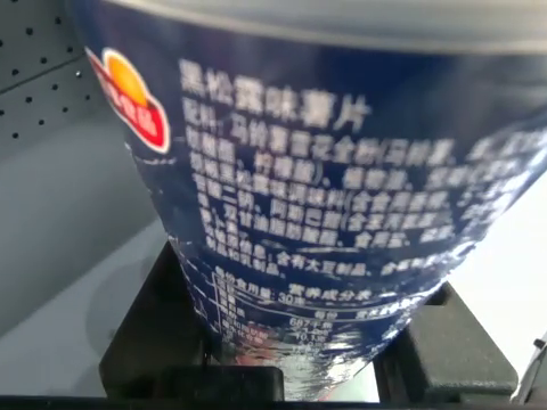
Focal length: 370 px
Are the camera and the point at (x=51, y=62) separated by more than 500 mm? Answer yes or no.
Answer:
No.
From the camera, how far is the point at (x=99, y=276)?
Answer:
Looks like 25.0 cm.
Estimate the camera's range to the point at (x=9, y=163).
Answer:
Its depth is about 30.0 cm.
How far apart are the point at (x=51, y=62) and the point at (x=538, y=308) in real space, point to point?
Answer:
Close to 56.1 cm.
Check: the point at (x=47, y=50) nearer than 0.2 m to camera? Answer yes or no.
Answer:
No.
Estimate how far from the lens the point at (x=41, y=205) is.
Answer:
Its depth is about 27.9 cm.
